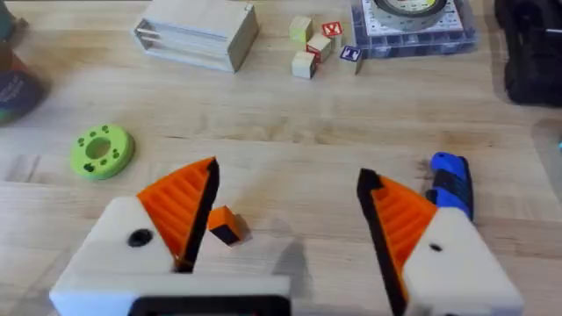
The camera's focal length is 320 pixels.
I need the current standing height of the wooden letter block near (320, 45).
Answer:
roughly 3.2 centimetres
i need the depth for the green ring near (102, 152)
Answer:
roughly 49.0 centimetres
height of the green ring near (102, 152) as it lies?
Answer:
roughly 2.0 centimetres
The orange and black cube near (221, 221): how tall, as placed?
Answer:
roughly 8.9 centimetres
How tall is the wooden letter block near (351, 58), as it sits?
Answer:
roughly 3.1 centimetres
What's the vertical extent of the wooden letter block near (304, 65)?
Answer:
roughly 3.3 centimetres
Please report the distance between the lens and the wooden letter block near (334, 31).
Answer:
roughly 52.9 centimetres
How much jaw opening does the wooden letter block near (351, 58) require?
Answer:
roughly 3.5 centimetres
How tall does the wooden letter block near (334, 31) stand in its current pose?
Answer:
roughly 3.1 centimetres
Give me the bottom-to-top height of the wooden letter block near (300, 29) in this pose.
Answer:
roughly 3.1 centimetres
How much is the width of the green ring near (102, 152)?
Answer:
roughly 8.8 centimetres
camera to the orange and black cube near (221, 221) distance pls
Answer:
roughly 33.8 centimetres
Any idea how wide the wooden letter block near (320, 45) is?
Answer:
roughly 3.8 centimetres
